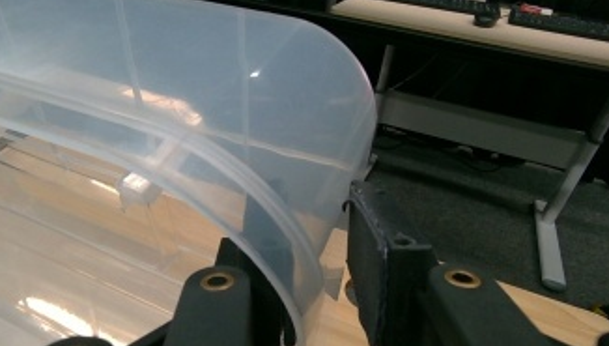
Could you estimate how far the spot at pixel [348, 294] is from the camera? 41.7 cm or so.
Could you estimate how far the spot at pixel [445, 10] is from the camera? 121.8 cm or so.
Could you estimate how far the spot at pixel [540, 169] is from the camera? 207.2 cm or so.
